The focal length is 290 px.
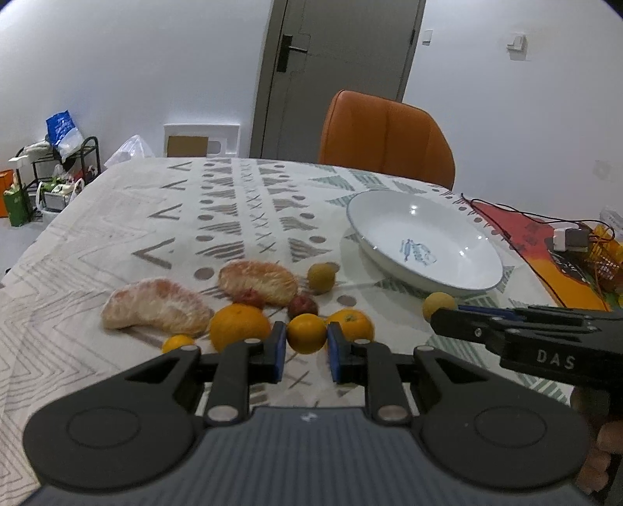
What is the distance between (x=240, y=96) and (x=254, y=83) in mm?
106

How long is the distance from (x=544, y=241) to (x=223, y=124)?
160.7cm

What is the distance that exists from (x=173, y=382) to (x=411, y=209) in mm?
389

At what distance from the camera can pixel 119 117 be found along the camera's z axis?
1.30m

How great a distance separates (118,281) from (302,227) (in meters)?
0.21

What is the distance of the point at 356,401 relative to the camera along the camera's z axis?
0.18 metres

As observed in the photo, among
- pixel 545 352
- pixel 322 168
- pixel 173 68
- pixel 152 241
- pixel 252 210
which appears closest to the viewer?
pixel 545 352

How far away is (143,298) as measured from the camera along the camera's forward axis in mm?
196

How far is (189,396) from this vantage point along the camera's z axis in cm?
7.5

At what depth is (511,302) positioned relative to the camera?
0.996 ft

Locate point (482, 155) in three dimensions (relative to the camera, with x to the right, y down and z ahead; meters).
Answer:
(0.750, -0.451, 1.025)

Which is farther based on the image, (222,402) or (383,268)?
(383,268)

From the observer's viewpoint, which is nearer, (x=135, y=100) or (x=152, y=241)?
(x=152, y=241)

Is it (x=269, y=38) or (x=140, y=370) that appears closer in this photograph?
(x=140, y=370)

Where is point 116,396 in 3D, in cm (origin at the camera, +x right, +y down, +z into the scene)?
(-4.9, 3.5, 5.6)

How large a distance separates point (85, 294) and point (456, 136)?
1.47 metres

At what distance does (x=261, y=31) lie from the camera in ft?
3.96

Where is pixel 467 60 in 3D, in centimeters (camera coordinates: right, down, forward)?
(76.3, -96.2, 98.7)

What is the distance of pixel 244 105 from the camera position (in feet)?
4.82

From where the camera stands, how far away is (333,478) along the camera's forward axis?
40 mm

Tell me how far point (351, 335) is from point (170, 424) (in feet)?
0.50

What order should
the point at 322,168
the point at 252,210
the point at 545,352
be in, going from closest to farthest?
the point at 545,352, the point at 252,210, the point at 322,168

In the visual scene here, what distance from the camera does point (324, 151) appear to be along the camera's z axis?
26.64 inches
